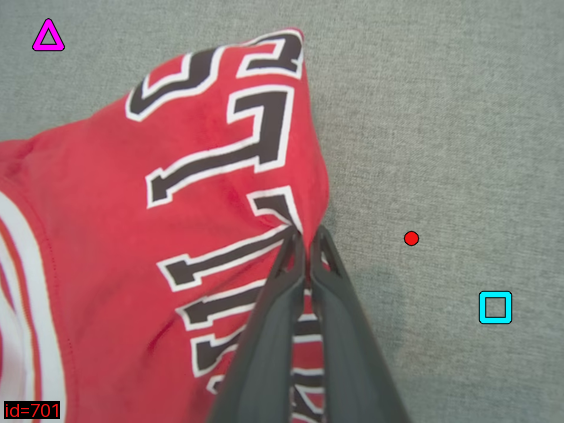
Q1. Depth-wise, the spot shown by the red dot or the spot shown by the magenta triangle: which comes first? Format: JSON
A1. {"estimate": "spot shown by the red dot"}

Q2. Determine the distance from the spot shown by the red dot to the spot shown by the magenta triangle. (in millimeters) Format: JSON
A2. {"estimate_mm": 263}

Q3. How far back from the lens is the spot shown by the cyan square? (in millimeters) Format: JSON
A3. {"estimate_mm": 125}

